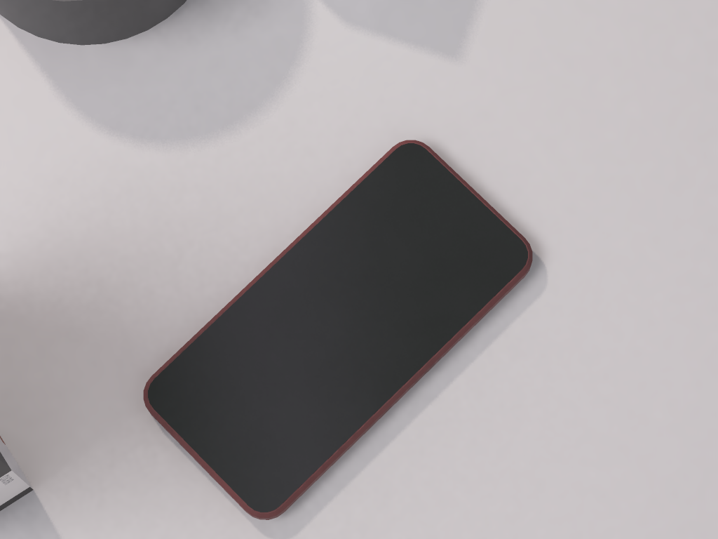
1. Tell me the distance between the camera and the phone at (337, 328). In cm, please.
82.2 cm.
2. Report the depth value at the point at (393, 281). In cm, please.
82.7 cm.
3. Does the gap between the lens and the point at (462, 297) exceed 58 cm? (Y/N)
Y.
